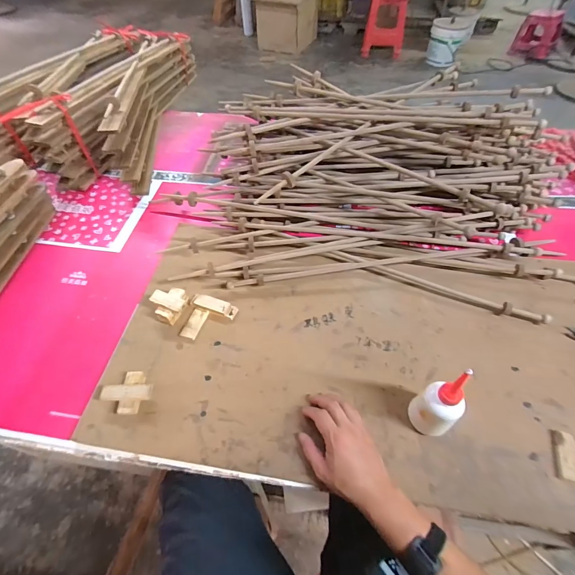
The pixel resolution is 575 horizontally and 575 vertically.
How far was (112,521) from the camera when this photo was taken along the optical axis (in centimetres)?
96.5

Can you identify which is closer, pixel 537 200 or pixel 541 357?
pixel 541 357

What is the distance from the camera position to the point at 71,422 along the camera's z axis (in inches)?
22.06

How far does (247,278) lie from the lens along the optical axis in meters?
0.688

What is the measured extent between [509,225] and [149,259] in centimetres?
80.7

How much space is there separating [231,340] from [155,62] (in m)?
0.944

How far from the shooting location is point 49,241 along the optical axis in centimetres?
79.2

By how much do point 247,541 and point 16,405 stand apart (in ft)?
1.472

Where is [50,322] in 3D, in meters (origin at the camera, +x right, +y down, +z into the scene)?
(-0.471, 0.069, 0.664)

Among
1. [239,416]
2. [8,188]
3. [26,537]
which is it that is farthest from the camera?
[26,537]

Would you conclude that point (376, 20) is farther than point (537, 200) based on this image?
Yes

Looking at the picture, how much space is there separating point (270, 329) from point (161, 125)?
0.815 m

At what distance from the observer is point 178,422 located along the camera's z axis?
1.807ft

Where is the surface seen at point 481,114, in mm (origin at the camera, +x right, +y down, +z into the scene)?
(389, -347, 666)

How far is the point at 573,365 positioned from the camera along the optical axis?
21.85 inches

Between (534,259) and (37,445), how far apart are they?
1.023 m

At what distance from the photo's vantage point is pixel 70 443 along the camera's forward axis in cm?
54.3

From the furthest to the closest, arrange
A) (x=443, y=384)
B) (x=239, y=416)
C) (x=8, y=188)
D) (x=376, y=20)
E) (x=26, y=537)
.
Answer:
(x=376, y=20) → (x=26, y=537) → (x=8, y=188) → (x=239, y=416) → (x=443, y=384)

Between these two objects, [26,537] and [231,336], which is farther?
[26,537]

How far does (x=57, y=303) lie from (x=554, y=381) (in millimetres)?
928

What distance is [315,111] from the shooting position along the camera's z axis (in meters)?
0.807

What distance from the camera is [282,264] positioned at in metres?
0.707

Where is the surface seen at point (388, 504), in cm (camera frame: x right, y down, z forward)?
(13.1, 28.0, 43.5)
